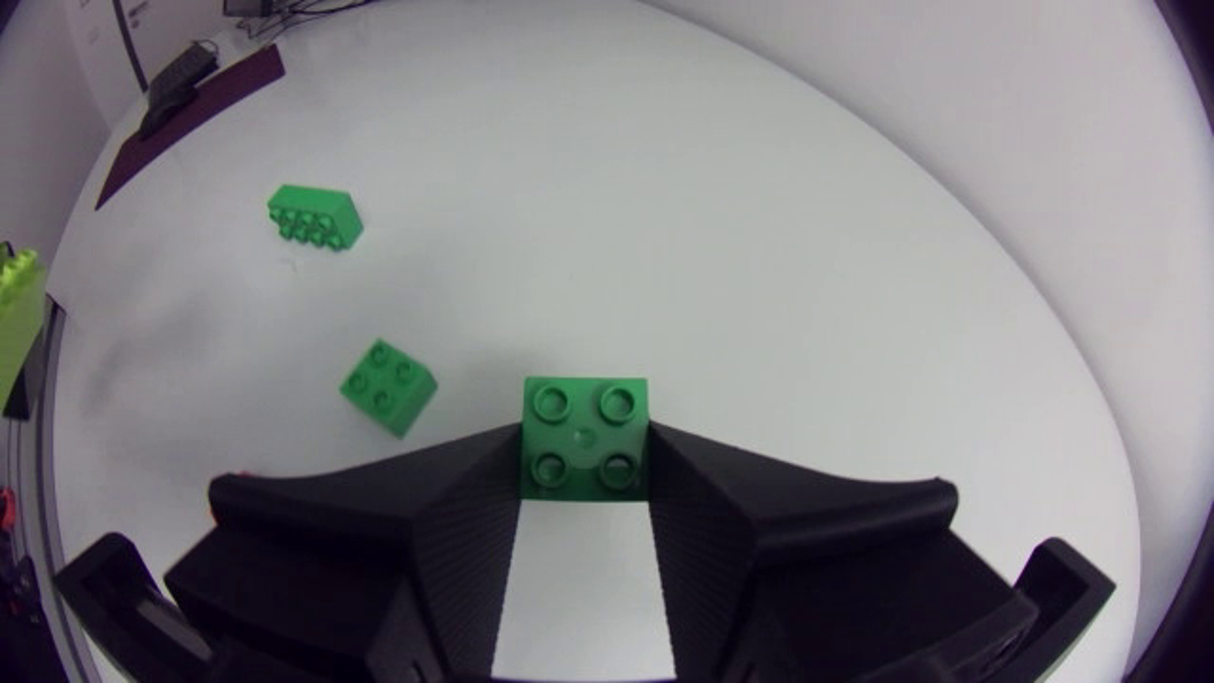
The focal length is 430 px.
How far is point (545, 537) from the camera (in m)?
0.157
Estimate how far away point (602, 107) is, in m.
0.331
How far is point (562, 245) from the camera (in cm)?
24.0
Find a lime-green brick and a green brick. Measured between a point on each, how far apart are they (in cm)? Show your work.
Lime-green brick: pixel (313, 215), depth ≈ 20.7 cm
Green brick: pixel (583, 410), depth ≈ 10.8 cm
Offset across the image ≈ 17.9 cm
Depth offset = 20.7 - 10.8 = 9.9 cm
Straight-line distance = √(offset across the image² + depth offset²) = √(17.9² + 9.9²) = 20.5 cm
